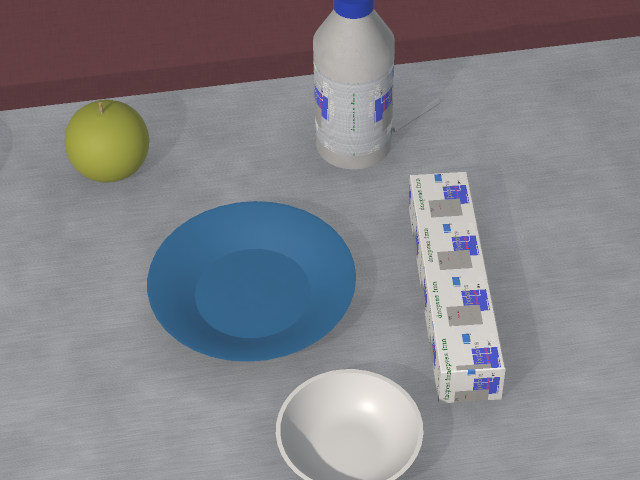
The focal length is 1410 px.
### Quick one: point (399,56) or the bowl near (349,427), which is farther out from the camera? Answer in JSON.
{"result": "point (399,56)"}

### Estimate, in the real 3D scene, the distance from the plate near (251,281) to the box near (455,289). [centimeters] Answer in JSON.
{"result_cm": 15.2}

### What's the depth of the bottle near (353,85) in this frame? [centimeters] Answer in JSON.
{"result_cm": 103.6}

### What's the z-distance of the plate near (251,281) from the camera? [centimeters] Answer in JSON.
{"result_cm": 102.3}

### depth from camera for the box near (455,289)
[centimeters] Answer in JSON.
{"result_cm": 97.3}

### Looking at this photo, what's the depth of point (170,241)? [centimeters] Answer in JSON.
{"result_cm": 102.9}

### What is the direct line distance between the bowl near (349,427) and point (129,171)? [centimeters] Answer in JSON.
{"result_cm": 27.9}

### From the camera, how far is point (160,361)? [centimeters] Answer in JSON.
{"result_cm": 98.1}

